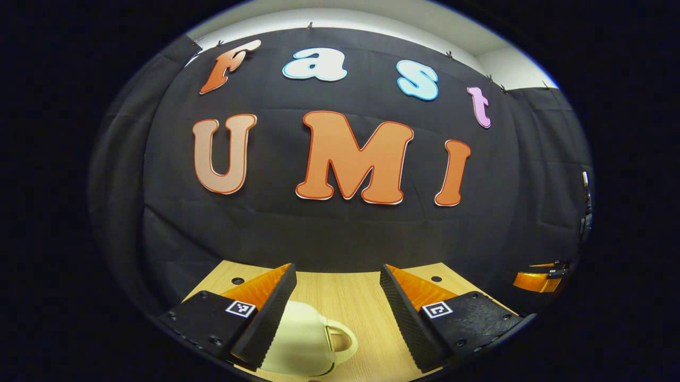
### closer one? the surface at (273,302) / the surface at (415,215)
surface at (273,302)

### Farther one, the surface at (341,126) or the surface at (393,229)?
surface at (393,229)

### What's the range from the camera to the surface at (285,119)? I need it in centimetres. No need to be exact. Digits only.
45

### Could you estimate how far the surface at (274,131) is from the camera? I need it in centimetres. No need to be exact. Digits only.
46

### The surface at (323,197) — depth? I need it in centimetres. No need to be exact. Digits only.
51

